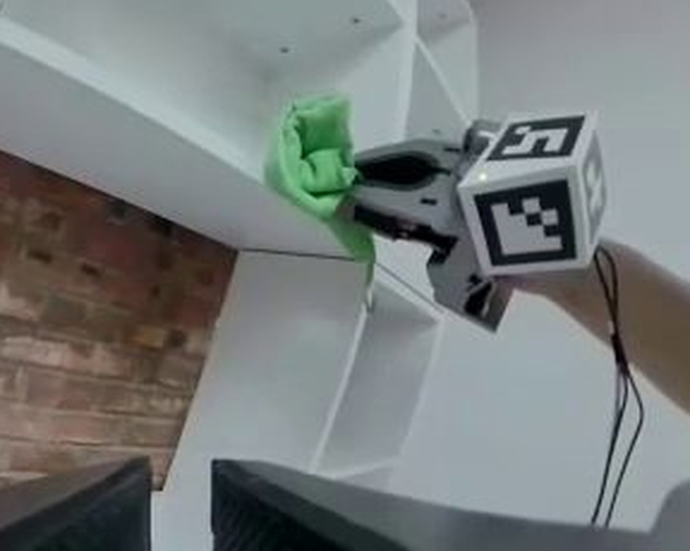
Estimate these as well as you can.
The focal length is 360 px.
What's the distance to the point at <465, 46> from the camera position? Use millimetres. About 773 mm from the camera.
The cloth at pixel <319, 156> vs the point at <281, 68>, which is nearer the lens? The cloth at pixel <319, 156>, I think.
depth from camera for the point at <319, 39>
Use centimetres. Somewhere near 51.2 cm.
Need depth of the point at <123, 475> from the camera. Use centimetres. The camera is 7.4 cm from the point at <123, 475>.
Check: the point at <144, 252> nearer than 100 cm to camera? yes
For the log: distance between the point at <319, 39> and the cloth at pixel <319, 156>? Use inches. roughly 14.1 in
